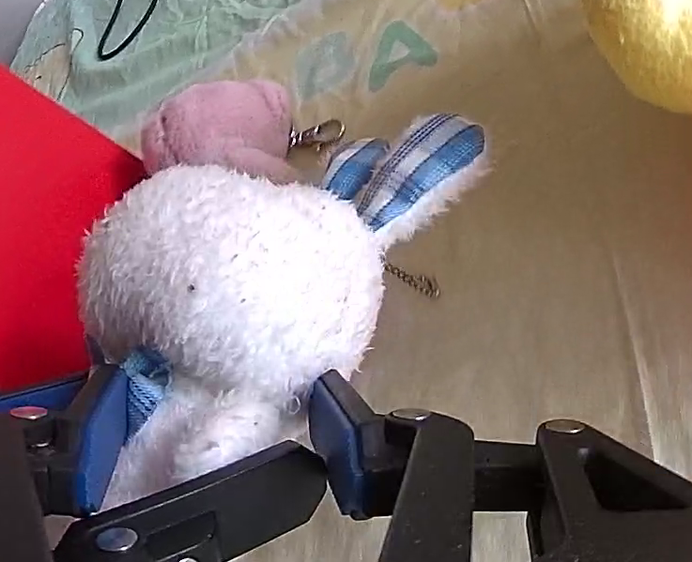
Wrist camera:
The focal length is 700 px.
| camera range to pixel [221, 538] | 0.112 m |
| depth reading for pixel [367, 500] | 0.102 m |
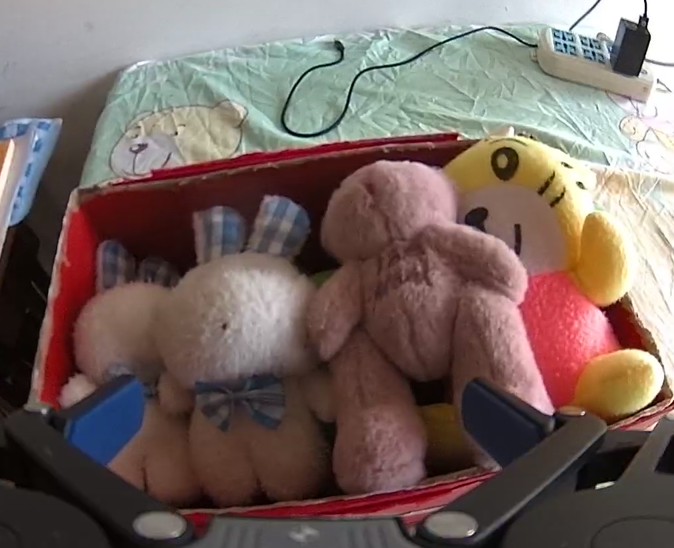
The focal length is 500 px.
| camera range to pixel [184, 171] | 0.276 m |
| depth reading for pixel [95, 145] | 0.495 m |
